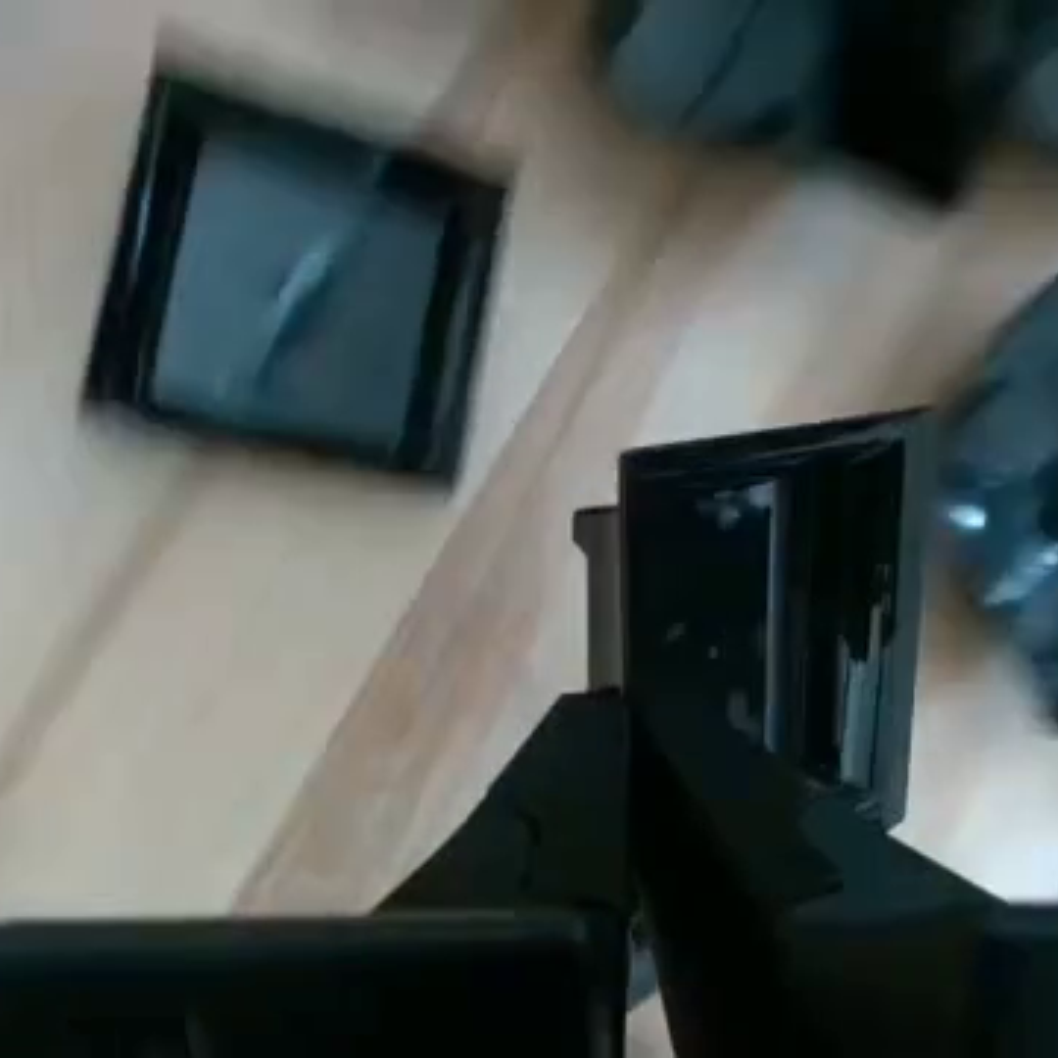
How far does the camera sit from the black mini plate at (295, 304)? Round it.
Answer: About 7 inches
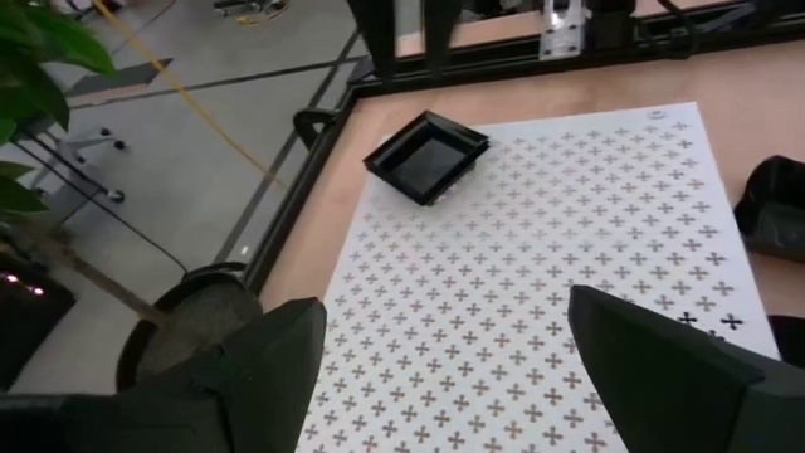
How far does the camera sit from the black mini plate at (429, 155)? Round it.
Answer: About 11 inches
